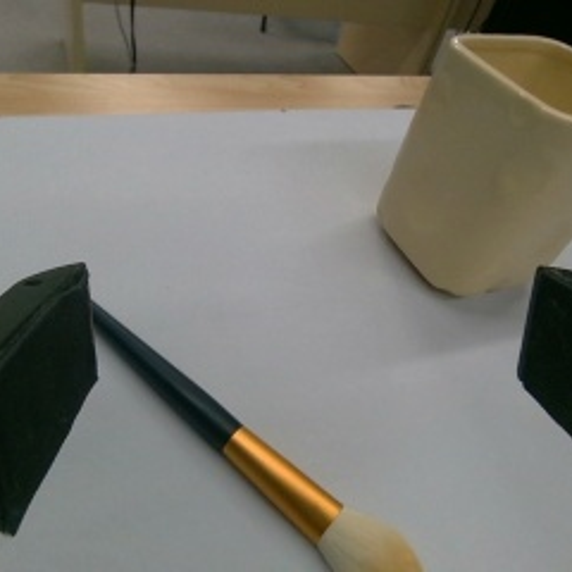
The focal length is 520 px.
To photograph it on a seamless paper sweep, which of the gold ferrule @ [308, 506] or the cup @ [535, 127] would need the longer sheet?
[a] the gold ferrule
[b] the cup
[b]
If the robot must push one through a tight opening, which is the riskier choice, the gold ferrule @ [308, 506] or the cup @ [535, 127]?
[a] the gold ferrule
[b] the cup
[b]
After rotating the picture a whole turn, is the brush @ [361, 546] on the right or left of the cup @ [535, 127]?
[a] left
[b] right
[a]
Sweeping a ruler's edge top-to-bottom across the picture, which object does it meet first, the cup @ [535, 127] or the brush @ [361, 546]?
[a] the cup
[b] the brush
[a]
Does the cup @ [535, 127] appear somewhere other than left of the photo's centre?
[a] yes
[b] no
[a]
